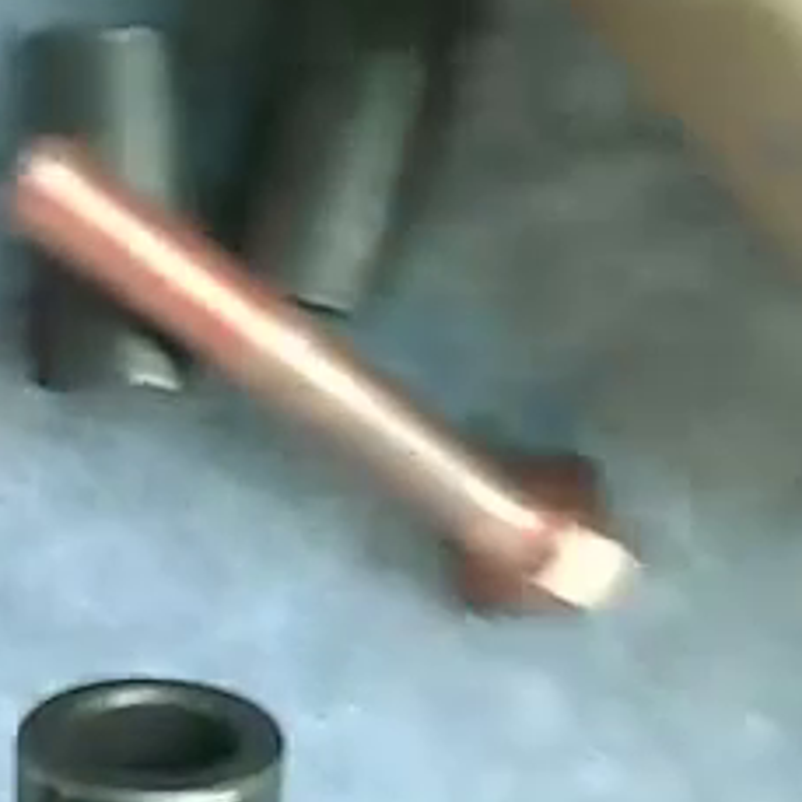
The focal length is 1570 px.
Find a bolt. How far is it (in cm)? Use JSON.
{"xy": [523, 527], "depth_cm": 16.6}
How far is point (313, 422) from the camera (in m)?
0.160
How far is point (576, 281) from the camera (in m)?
0.171
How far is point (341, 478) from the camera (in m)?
0.177
